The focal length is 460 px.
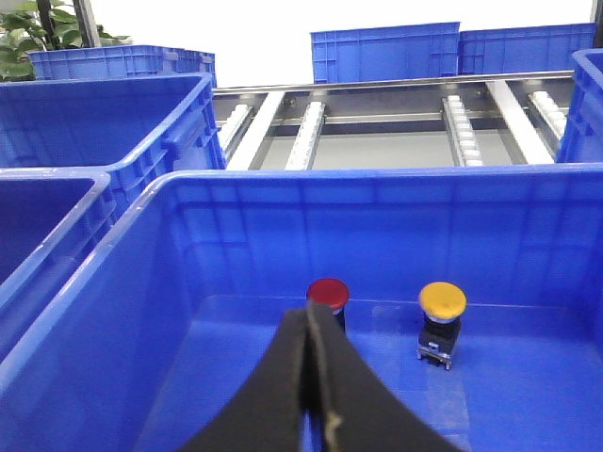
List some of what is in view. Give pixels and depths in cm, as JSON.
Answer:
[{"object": "glossy red round-capped button", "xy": [328, 294], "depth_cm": 42.3}, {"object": "orange-yellow round-capped button", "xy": [443, 301], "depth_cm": 39.5}, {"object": "deep blue plastic crate", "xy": [113, 311], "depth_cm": 36.7}]

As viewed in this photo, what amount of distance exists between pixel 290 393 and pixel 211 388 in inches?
15.76

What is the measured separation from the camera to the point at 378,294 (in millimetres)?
499

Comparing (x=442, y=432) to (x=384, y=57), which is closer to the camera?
(x=442, y=432)

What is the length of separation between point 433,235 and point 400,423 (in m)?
0.396

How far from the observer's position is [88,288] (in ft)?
1.110

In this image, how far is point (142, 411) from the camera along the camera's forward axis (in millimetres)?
408

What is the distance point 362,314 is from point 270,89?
756 mm

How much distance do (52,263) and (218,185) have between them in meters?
0.157

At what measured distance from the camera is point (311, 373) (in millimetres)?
92

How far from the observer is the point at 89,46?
197.0cm

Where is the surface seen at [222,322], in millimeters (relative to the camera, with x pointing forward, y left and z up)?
(507, 83, -117)

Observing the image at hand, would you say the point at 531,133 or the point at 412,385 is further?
the point at 531,133

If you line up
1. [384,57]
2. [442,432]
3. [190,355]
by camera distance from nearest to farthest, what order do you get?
[442,432]
[190,355]
[384,57]

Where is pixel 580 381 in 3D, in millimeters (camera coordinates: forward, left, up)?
(406, -245, -145)

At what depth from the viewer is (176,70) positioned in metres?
1.688

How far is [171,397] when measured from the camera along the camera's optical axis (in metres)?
0.436

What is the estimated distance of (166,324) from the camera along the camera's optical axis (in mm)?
453
